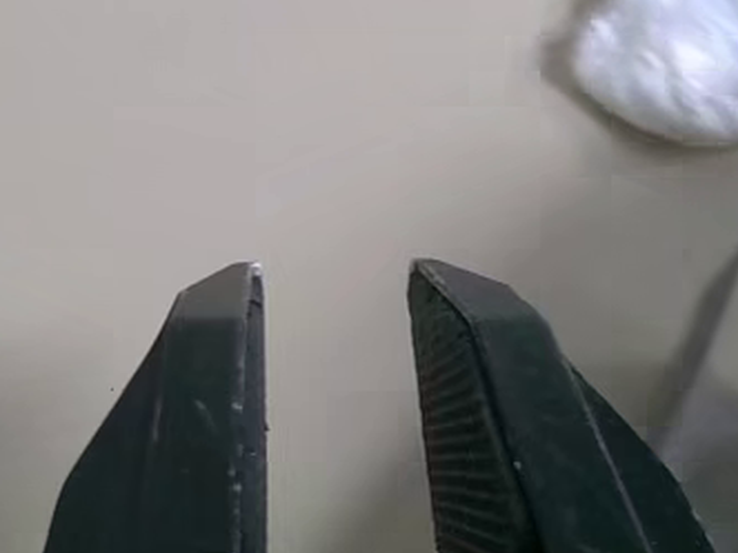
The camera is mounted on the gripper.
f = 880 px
The point at column 105, row 489 is at a depth of 65mm.
distance from the point at column 527, row 34 to the point at column 161, row 405 is roughly 227mm
The range from the camera to the point at column 463, row 343 is 78mm.
Comparing the point at column 161, row 405 with the point at column 634, row 34, the nearer to the camera is the point at column 161, row 405.
Of the point at column 527, row 34 and the point at column 543, row 389, the one farther from the camera is the point at column 527, row 34.
The segment joining the point at column 543, row 389 and the point at column 634, row 34 has a length of 215mm.
Going straight from the point at column 105, row 489 to the point at column 463, row 343 covers 32mm.
